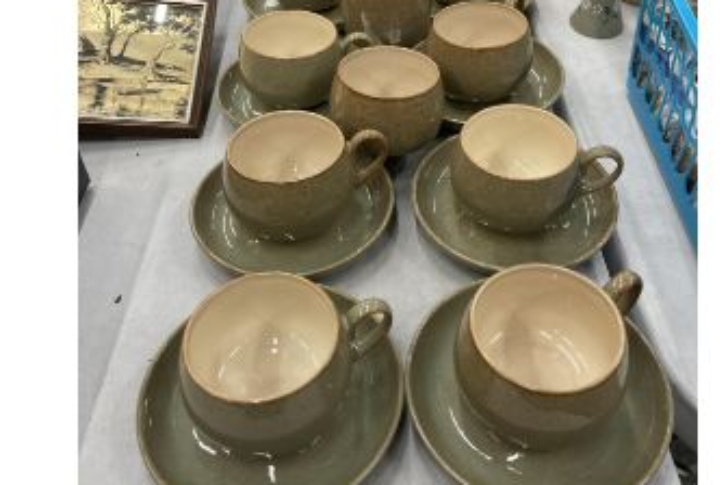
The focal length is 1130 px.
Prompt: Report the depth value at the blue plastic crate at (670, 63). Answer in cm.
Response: around 91.5 cm

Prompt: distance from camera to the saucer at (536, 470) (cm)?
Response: around 71.9 cm

